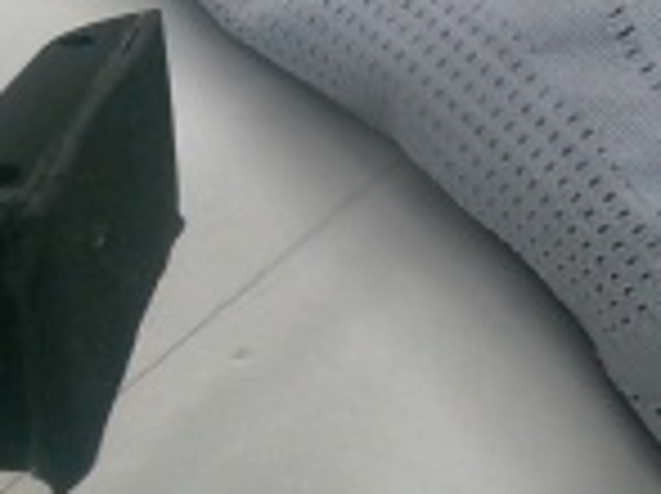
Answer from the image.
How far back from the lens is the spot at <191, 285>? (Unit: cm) Maybe 17.1 cm.
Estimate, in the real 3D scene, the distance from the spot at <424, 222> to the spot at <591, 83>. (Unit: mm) Looks like 42 mm.
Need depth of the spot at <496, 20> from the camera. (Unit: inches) That's 7.2 in.
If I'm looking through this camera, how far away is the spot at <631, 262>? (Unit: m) Roughly 0.171 m.
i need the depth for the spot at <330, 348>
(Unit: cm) Looks like 17.3 cm.
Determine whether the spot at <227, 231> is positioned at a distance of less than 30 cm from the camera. Yes.
